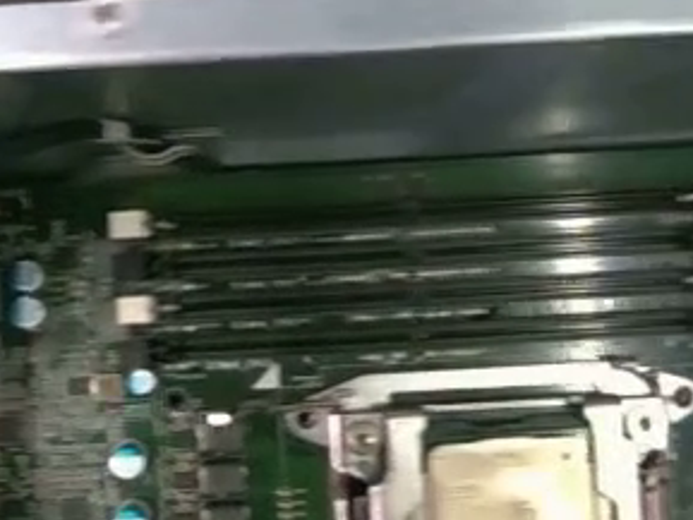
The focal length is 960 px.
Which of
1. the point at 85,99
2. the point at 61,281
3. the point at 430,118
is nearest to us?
the point at 85,99

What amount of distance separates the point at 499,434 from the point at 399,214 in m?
0.06

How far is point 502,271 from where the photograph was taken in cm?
24.8

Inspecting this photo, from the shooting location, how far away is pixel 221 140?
22.1 cm

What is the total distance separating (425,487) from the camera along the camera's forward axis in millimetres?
237

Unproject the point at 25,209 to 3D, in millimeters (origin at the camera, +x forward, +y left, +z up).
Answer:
(230, 80, 13)

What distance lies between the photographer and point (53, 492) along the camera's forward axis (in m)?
0.23

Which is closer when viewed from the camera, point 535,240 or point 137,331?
point 137,331

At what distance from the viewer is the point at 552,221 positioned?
0.25 meters

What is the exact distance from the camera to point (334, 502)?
0.782ft

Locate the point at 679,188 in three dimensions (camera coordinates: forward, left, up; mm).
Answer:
(253, -81, 18)

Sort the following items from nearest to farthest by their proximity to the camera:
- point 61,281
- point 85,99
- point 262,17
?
1. point 262,17
2. point 85,99
3. point 61,281

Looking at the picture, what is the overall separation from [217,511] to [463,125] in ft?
0.36

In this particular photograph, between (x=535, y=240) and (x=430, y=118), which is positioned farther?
(x=535, y=240)

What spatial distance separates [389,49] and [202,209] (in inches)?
5.78

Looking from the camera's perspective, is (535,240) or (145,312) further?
(535,240)

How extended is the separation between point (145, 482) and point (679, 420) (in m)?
0.13

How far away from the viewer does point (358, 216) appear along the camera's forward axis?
9.54 inches

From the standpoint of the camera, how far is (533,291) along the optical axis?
0.816 feet

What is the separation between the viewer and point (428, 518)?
0.779 ft

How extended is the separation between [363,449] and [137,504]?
0.186ft

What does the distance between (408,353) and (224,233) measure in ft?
0.18

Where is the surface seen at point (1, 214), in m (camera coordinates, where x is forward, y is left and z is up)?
(0.229, 0.086, 0.011)
